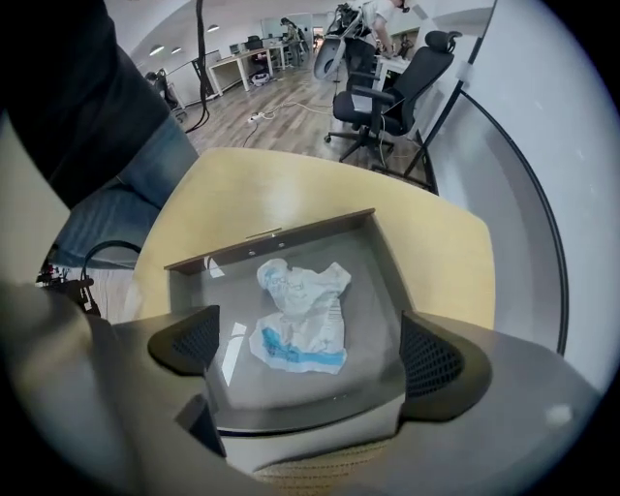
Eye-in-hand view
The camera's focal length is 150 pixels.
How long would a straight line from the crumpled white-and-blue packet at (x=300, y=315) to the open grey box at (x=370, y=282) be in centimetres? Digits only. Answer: 8.4
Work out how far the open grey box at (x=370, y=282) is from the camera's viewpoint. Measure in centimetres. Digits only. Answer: 15.2
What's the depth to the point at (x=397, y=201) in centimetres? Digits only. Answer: 19.5
